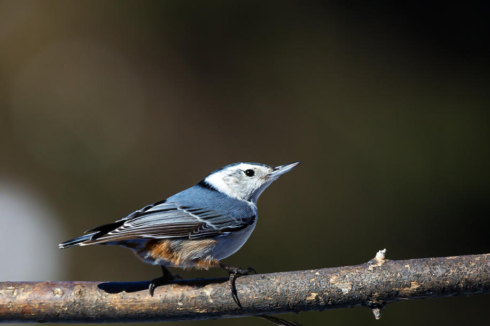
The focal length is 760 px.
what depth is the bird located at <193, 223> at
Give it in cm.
Close to 41.3 cm.
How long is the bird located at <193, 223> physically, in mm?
It measures roughly 138 mm.
